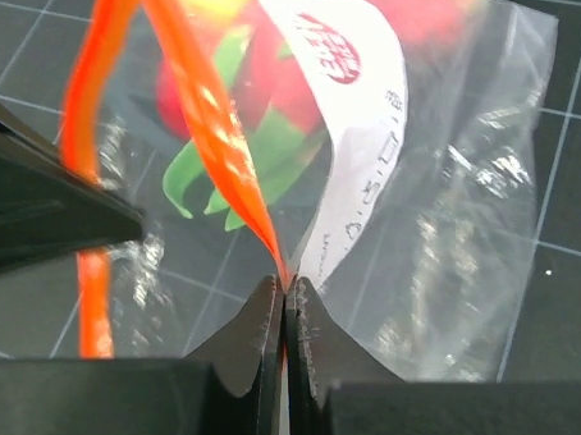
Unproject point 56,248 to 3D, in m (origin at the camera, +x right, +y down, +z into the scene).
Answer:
(-0.097, 0.013, 0.208)

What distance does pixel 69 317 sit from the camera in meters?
0.40

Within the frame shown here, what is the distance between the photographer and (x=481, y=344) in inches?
13.06

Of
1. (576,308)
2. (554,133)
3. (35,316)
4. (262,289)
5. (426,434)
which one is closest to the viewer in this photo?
(426,434)

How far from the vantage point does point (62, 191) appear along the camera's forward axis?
0.20 metres

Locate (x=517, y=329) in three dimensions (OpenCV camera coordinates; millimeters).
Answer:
(153, 75, 333)

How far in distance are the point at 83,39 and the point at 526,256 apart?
463 millimetres

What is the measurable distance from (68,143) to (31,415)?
185mm

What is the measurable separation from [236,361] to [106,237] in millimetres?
151

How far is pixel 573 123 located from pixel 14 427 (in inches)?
16.80

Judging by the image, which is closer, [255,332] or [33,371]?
[33,371]

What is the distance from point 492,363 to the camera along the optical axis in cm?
32.8

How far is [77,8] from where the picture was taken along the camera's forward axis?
20.98 inches

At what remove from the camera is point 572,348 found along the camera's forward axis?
322 millimetres

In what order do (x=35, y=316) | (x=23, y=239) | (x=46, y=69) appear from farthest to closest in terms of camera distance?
(x=46, y=69)
(x=35, y=316)
(x=23, y=239)

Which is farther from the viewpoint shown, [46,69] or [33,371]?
[46,69]

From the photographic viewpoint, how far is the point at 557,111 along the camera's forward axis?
1.261 ft

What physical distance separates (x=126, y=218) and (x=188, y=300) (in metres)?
0.18

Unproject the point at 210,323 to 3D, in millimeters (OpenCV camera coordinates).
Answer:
(-60, 80, 378)

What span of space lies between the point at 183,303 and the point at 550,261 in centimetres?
27.0

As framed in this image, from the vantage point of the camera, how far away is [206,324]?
37.8 cm

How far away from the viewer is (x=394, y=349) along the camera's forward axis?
1.036 ft
